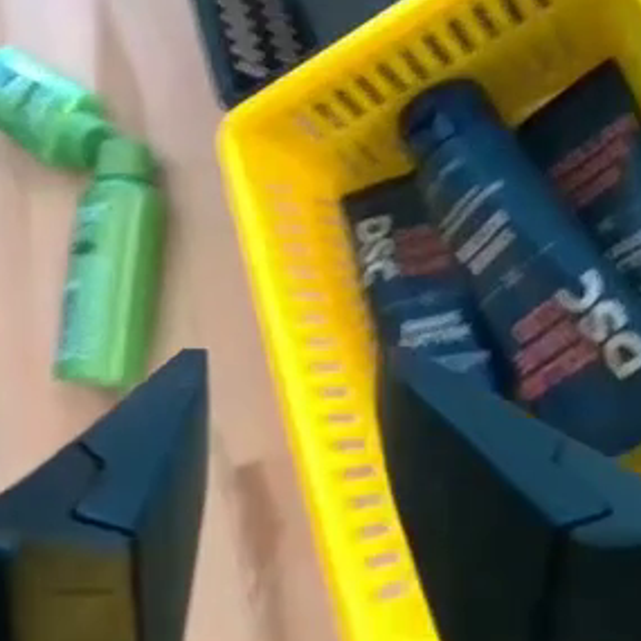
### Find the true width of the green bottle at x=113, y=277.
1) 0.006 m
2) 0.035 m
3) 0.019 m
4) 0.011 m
2

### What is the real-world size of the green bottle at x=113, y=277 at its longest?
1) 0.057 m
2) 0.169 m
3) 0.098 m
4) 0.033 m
3

